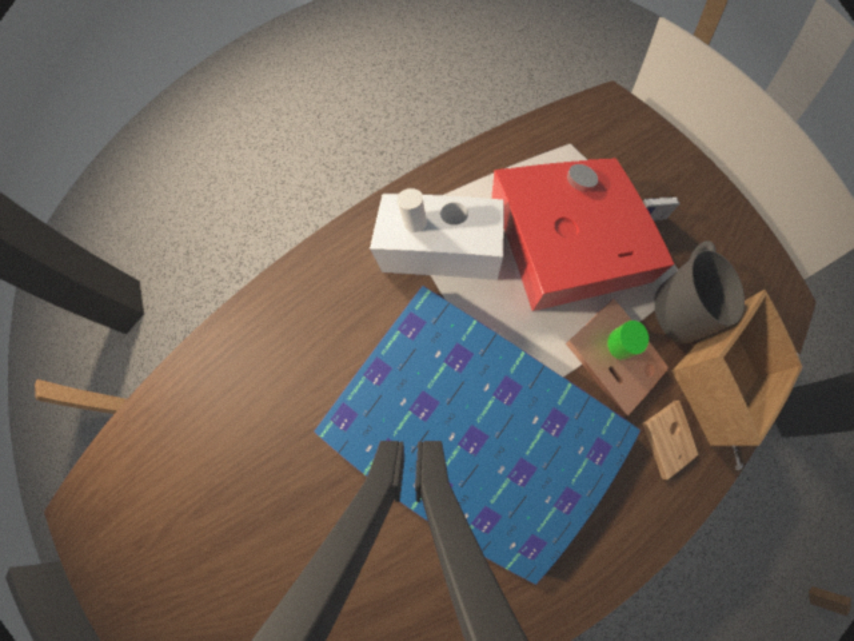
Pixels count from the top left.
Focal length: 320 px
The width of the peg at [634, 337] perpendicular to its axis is 0.03 meters.
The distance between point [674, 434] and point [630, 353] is 0.11 meters.
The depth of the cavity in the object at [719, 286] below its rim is 0.07 meters.
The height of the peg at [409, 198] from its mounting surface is 0.04 meters.
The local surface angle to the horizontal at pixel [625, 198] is 0°.
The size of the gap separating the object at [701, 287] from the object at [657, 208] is 0.06 meters.
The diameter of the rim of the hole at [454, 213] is 0.03 meters.
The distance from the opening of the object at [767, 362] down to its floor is 0.07 meters.
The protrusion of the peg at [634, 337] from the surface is 0.03 meters.
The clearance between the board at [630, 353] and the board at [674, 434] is 0.02 meters.
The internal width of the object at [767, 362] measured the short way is 0.09 meters.
